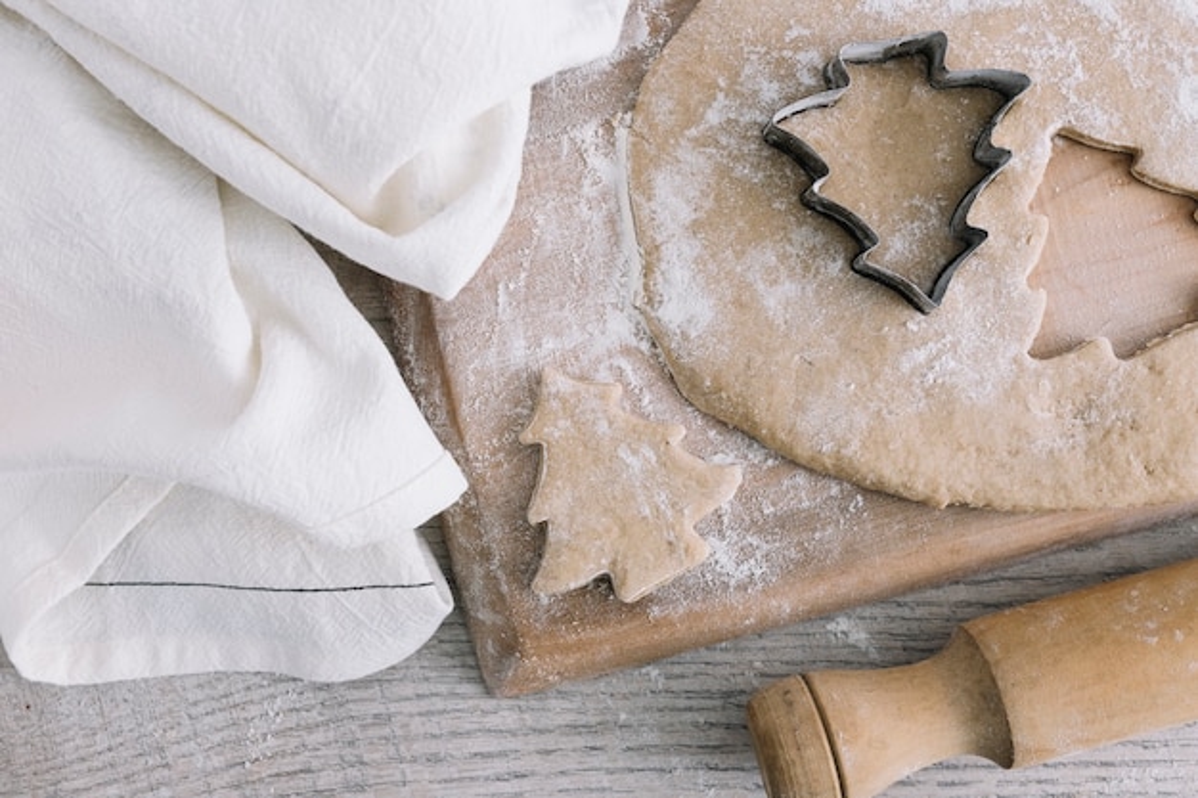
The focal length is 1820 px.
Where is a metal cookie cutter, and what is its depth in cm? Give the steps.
Position in the image: (980, 154)
Edges: (892, 288), (909, 37)
Size in the image = √((909 − 892)² + (288 − 37)²) = 252 px
Physical size ≈ 7.8 cm
Depth = focal length × physical size ÷ size in the image = 1820 × 7.8 ÷ 252 = 56.3 cm
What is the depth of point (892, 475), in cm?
56.7
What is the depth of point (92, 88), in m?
0.55
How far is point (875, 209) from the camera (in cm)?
57.1
